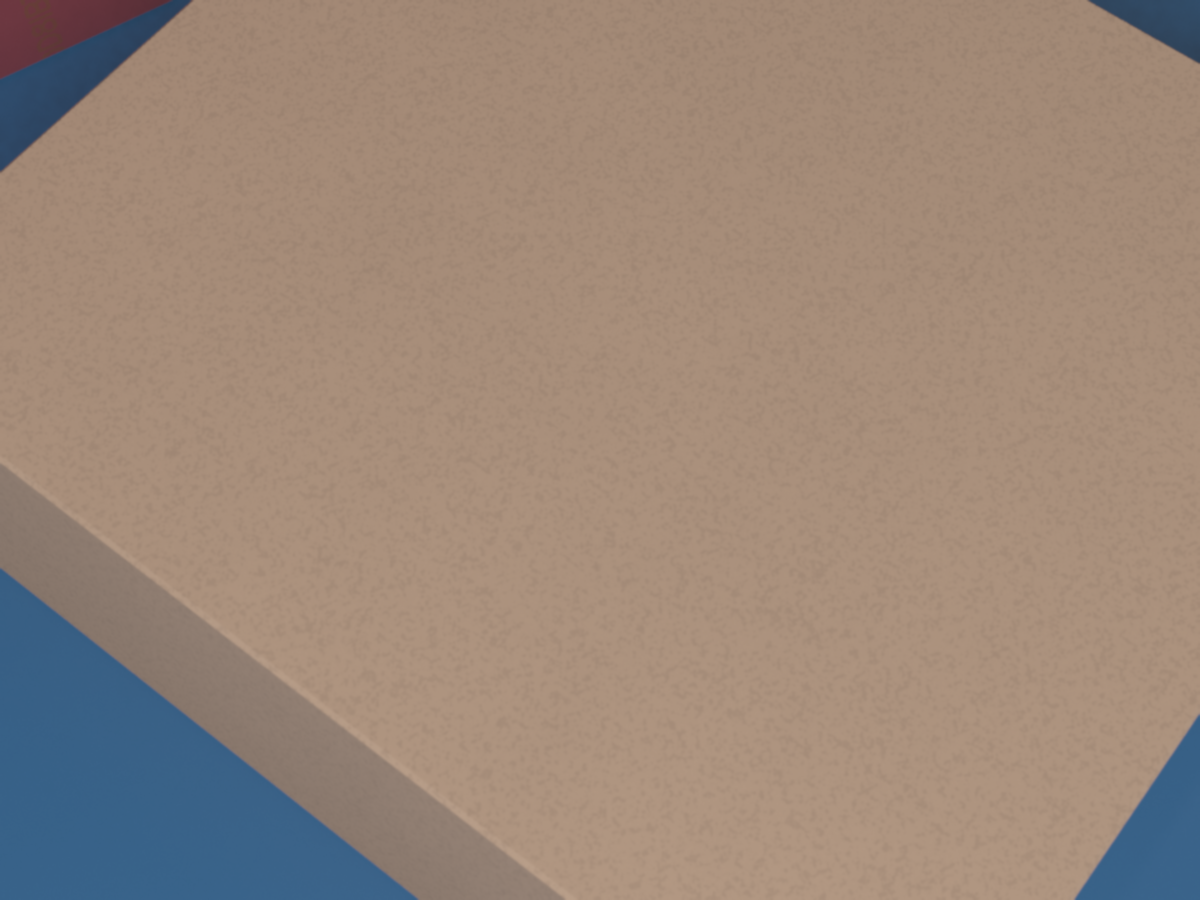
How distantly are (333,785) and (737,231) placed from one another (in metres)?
0.110

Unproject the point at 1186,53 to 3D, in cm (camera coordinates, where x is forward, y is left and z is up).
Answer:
(44.2, -12.7, 8.6)

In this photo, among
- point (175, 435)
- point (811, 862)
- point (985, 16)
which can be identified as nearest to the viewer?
point (811, 862)

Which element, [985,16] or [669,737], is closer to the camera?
[669,737]

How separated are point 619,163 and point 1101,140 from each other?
8.0 cm

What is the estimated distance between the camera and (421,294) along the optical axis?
1.059 ft

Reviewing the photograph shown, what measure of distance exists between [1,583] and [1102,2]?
0.263 m

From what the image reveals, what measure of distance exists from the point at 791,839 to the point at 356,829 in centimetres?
9.1

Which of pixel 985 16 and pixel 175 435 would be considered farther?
pixel 985 16

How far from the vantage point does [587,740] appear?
0.289 meters

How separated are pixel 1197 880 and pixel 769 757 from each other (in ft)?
0.364

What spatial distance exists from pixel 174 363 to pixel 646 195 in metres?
0.080

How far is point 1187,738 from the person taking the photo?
0.369 metres

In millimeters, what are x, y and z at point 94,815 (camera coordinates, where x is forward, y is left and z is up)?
(360, 89, -65)

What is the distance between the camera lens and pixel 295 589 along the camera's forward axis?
11.77 inches

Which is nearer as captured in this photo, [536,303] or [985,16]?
[536,303]

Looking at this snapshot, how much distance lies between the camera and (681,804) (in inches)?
11.19

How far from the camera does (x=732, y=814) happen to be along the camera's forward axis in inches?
11.17

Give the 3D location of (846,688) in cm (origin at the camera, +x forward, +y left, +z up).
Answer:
(29.3, -3.5, -3.4)

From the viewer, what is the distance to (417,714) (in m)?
0.290

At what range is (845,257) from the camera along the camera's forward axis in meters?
0.327

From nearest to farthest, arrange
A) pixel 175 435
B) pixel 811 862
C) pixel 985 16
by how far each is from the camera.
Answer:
pixel 811 862
pixel 175 435
pixel 985 16

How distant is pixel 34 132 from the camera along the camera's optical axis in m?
0.429
